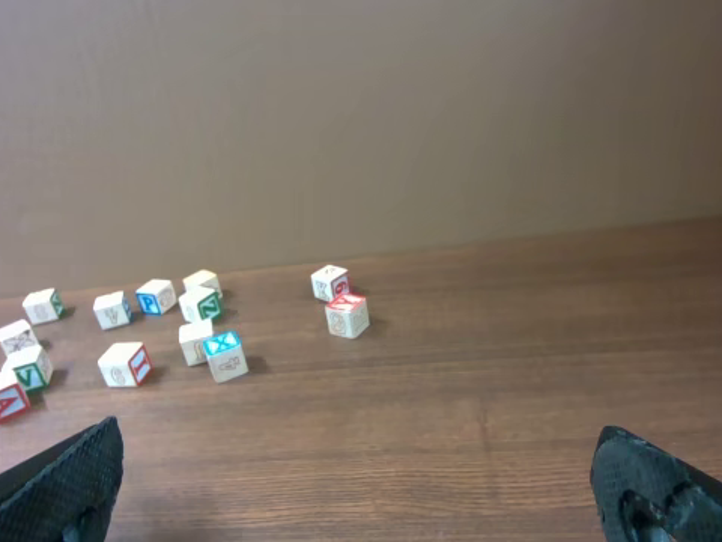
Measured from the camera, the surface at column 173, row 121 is 57 cm away.
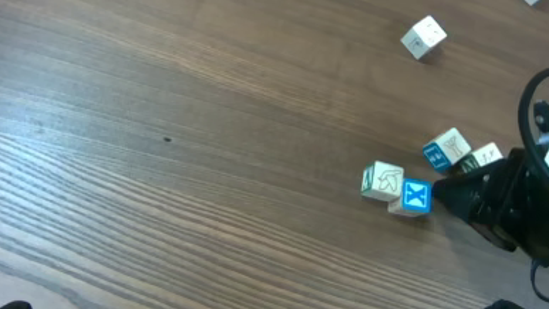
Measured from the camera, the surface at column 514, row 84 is 55 cm away.
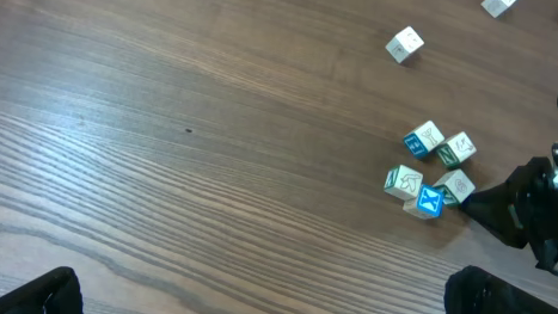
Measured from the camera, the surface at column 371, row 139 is 49 cm away.
